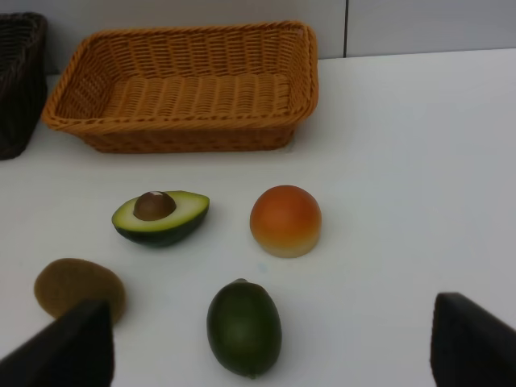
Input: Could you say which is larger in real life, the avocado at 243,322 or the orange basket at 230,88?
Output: the orange basket
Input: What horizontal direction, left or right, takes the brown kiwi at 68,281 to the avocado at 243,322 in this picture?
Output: right
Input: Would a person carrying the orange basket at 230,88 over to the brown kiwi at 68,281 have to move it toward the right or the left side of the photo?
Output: left
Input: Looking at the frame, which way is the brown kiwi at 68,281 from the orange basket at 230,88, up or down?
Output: down
